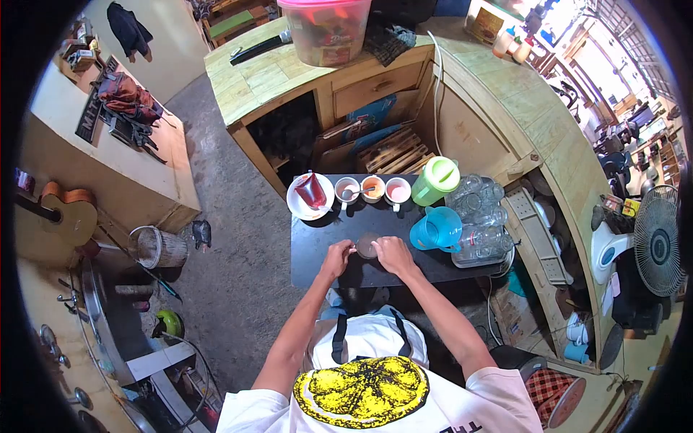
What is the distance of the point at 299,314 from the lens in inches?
16.50

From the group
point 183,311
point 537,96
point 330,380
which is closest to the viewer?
point 330,380

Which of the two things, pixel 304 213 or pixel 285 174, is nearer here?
pixel 304 213

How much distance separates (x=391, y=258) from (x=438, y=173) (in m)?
0.277

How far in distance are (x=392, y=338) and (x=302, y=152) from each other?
0.699m

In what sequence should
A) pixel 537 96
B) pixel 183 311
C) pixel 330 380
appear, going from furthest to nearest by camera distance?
pixel 183 311 → pixel 537 96 → pixel 330 380

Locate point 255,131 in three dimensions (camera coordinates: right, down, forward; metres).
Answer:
(-0.340, -0.293, 0.658)

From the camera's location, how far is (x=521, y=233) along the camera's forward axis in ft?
2.652

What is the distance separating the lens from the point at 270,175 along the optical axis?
0.841m

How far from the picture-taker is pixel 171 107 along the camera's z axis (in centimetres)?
180.9

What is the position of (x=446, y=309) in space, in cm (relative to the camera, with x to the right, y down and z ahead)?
(19.6, 19.9, 42.5)

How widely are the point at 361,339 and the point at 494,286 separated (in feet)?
3.983

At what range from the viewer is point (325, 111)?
69.6 cm

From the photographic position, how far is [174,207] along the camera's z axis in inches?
45.20

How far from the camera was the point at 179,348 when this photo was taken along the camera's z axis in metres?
1.026

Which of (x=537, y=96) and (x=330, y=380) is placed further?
(x=537, y=96)

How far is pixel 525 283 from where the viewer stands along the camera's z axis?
1240 millimetres

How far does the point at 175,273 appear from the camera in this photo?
1499mm

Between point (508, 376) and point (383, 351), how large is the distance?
26.5 cm

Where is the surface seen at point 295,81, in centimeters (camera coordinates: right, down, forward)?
(-17.1, -39.1, 53.3)

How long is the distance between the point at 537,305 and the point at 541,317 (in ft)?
0.440

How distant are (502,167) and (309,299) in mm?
819

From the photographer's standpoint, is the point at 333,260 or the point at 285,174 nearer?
the point at 333,260
